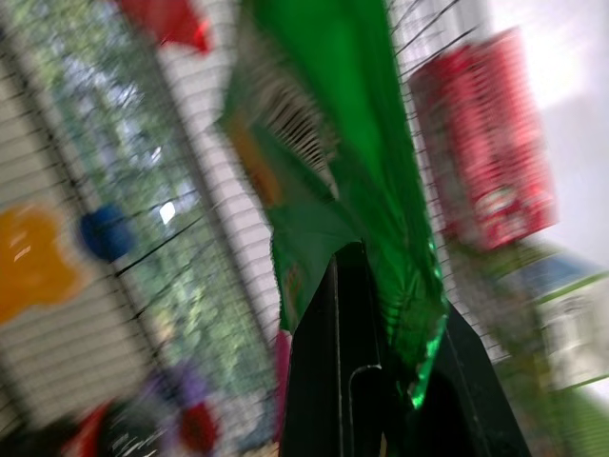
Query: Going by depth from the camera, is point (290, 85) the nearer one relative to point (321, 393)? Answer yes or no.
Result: no
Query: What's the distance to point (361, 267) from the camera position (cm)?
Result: Roughly 7.2 centimeters.
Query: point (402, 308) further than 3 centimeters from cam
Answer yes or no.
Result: yes
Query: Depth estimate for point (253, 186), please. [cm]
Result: That's 15.8 centimeters.
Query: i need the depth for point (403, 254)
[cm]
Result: 6.5 centimeters.
